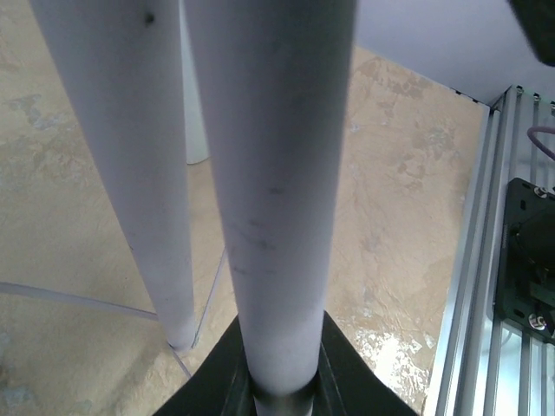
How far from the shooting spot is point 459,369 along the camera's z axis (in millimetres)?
296

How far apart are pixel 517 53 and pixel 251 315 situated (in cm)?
64.6

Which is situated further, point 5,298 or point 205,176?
point 205,176

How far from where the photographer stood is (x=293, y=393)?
6.8 centimetres

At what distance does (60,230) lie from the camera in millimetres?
287

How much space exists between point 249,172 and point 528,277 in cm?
41.1

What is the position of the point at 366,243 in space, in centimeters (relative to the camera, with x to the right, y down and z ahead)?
(8.8, 3.5, 34.1)

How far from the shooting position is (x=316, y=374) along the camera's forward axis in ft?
0.19

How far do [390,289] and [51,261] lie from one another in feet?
0.97

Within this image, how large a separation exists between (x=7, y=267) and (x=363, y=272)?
0.30 metres

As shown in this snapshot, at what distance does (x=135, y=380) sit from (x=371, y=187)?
29.1 cm

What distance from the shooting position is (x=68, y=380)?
0.767 ft

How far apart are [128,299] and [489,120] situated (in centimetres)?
54.3

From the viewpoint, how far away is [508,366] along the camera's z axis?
30.3 centimetres

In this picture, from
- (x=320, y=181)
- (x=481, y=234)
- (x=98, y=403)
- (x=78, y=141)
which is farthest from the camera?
(x=481, y=234)

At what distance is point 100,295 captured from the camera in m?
0.27

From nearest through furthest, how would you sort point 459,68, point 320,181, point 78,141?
point 320,181, point 78,141, point 459,68

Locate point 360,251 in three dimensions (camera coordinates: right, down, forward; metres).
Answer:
(0.081, 0.042, 0.335)

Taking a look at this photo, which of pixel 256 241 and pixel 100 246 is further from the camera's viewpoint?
pixel 100 246

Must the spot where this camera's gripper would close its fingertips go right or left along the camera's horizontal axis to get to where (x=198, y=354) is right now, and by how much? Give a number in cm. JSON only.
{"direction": "left", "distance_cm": 6.3}

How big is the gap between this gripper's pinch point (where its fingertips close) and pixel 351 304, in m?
0.23

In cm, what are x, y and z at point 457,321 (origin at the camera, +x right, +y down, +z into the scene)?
(16.9, 10.6, 31.9)

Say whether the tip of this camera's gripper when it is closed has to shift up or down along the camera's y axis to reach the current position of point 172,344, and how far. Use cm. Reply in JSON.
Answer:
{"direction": "down", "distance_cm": 6.1}

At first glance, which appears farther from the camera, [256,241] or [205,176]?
[205,176]

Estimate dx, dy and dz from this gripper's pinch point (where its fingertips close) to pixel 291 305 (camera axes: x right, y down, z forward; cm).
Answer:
(0.1, -1.9, -4.4)

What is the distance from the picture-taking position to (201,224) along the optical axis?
0.32 metres

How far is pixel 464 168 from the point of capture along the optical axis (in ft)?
1.41
